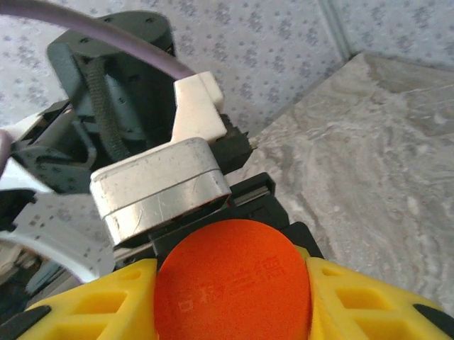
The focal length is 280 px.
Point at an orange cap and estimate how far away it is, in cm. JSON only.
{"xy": [234, 280], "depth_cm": 7.9}
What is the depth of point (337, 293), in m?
0.07
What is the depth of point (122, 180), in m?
0.09
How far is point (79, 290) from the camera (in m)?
0.07
